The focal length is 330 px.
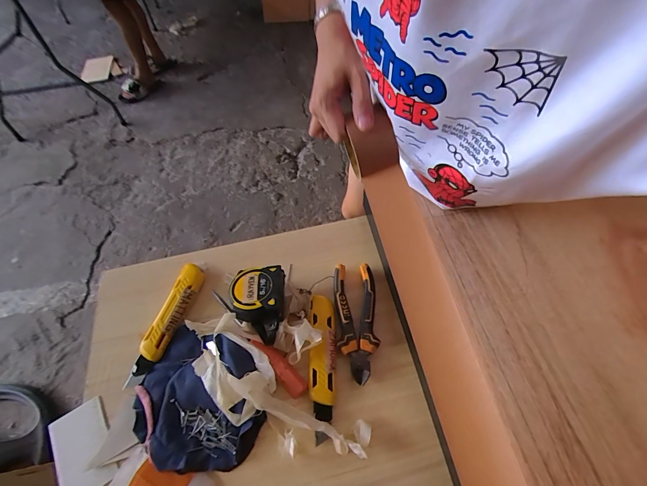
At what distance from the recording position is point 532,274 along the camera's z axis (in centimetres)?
40.1

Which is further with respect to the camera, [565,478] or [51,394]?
[51,394]

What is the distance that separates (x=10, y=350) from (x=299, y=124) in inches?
59.99

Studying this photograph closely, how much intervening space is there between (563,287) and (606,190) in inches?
6.50

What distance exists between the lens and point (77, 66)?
220.4cm

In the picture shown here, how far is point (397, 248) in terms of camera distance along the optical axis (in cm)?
35.1

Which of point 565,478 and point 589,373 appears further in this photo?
point 589,373

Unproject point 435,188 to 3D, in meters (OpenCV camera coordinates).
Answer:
(0.136, -0.066, 0.401)

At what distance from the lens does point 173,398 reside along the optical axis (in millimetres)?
367

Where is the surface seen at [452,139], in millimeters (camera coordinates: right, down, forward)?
(121, -97, 308)

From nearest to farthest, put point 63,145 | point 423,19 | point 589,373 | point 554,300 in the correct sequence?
point 423,19, point 589,373, point 554,300, point 63,145

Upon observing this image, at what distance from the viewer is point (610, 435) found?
12.20 inches

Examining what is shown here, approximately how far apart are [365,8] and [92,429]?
0.501m

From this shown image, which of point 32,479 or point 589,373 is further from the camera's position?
point 32,479

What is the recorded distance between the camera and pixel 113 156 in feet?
5.887

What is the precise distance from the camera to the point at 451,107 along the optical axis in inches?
10.67

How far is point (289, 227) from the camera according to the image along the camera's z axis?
1441mm

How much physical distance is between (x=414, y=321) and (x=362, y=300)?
0.127 meters

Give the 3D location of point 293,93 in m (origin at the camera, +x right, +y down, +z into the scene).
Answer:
(-0.168, -0.838, 1.845)

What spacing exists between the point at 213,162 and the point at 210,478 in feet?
5.239

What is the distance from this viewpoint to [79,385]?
1127 millimetres

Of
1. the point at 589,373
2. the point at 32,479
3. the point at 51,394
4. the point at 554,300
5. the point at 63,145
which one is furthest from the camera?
the point at 63,145

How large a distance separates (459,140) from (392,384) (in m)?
0.273
